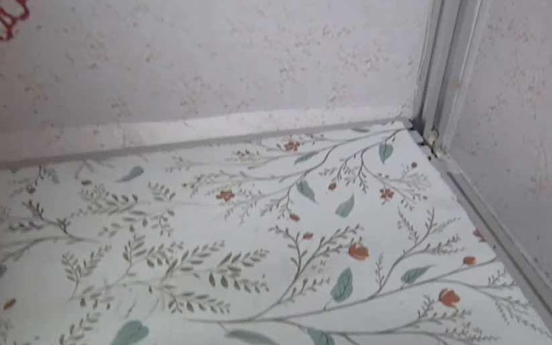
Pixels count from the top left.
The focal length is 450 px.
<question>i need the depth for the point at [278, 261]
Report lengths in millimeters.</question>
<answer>About 339 mm</answer>
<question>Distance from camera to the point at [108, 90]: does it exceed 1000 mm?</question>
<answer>No</answer>
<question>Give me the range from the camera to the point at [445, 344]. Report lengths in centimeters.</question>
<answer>About 27.6 cm</answer>
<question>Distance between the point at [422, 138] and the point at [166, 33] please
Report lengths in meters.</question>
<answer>About 0.282 m</answer>
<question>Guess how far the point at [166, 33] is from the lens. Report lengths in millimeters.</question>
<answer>About 449 mm</answer>
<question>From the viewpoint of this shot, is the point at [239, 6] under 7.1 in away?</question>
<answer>No</answer>
